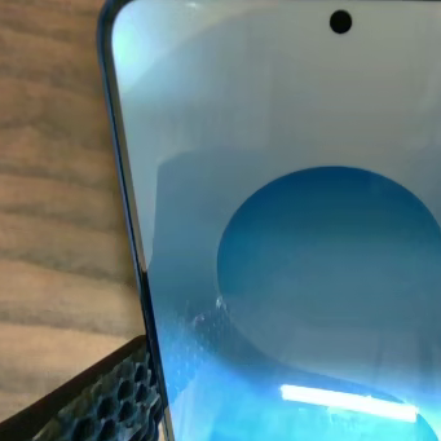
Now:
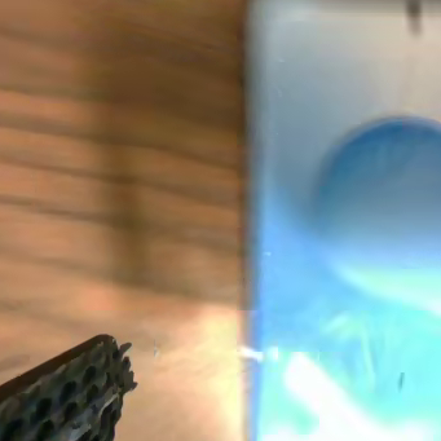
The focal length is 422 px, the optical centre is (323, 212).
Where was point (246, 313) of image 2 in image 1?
hidden
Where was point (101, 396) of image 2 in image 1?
on the gripper
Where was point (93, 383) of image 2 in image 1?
on the gripper
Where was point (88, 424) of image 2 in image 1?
on the gripper
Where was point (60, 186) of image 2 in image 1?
out of view
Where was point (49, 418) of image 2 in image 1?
on the gripper
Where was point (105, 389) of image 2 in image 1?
on the gripper
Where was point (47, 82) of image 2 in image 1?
out of view
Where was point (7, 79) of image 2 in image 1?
out of view
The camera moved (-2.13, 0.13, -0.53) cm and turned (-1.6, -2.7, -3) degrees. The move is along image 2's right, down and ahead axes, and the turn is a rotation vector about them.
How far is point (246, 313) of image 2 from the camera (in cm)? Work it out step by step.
Match in image 1: hidden, so can't triangulate
Estimated depth ≈ 12.1 cm
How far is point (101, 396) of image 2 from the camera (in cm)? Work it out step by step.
Match in image 1: it moves with the camera, so can't triangulate
Estimated depth ≈ 9.1 cm
